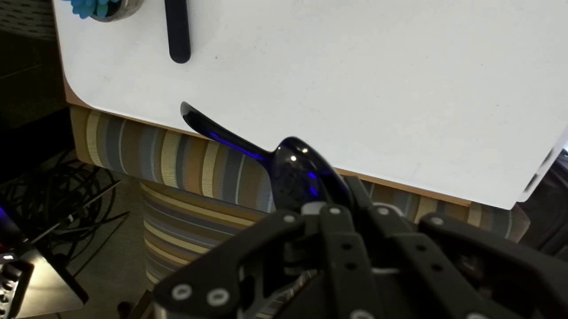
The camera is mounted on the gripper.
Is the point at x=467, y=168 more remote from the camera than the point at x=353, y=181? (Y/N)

Y

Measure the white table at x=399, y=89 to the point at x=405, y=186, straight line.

0.139 metres

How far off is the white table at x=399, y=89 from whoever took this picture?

0.364 metres

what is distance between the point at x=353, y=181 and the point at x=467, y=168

0.301 metres

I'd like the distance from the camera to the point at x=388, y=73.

0.358 metres

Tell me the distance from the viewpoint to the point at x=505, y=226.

0.465 metres

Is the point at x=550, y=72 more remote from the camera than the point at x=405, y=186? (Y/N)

N

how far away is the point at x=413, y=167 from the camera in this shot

0.404 metres

